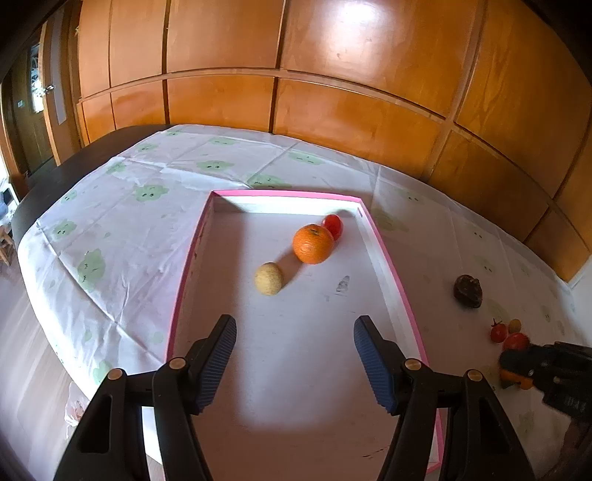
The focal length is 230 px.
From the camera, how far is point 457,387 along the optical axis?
0.191 feet

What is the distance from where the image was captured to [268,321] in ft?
0.60

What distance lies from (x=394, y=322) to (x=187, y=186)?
0.32 meters

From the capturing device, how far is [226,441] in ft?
0.37

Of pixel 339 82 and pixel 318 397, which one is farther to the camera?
pixel 339 82

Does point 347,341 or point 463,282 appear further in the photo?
point 463,282

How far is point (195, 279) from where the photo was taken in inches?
7.64

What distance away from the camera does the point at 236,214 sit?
0.27 m

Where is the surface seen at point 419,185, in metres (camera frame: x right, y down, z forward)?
(0.265, -0.152, 0.411)

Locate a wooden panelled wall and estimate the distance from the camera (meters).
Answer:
(333, 110), 0.410 meters

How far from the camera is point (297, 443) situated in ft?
0.39

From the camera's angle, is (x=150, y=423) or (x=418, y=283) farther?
(x=418, y=283)

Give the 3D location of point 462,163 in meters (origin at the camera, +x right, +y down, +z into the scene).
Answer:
(0.373, -0.209, 0.368)

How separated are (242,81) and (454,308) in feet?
2.00

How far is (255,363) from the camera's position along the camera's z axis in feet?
0.52

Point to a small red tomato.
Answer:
[333, 225]

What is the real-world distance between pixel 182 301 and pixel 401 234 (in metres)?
0.28

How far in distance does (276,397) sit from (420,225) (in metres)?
0.31

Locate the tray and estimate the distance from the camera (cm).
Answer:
(386,261), 21.2 cm

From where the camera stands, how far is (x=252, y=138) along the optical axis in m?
0.44

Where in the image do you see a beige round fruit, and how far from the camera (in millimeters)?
(268,278), 185 millimeters
